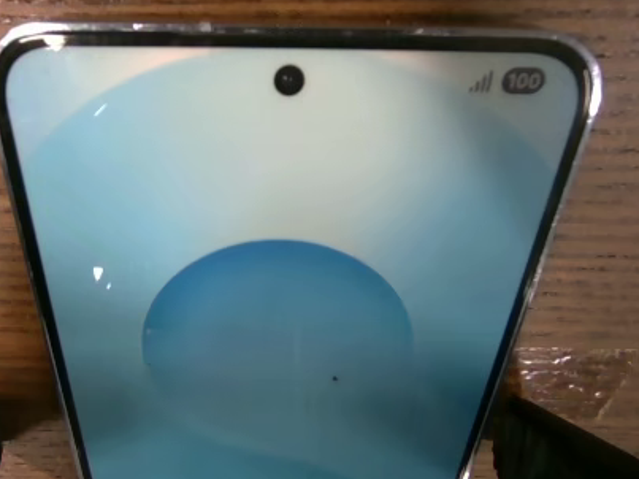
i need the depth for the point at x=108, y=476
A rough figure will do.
~9 centimeters
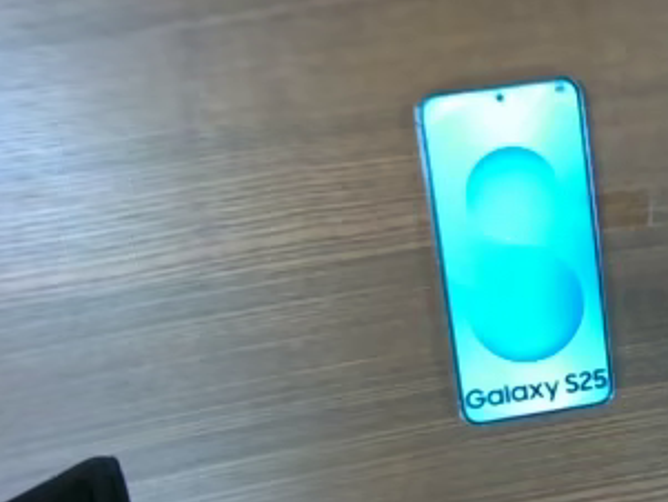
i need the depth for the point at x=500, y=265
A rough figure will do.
~30 centimeters
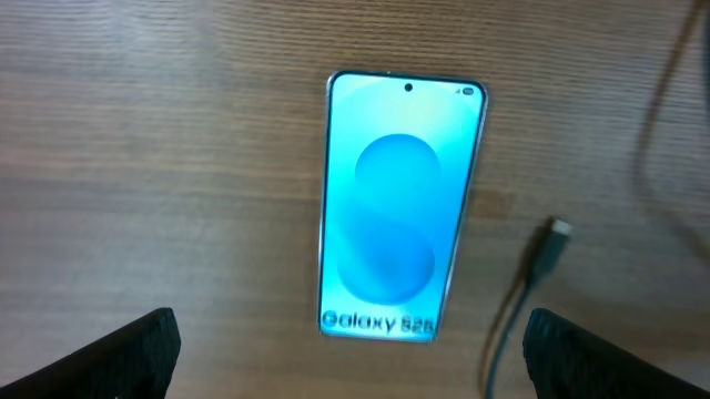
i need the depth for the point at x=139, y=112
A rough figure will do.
~17 centimeters
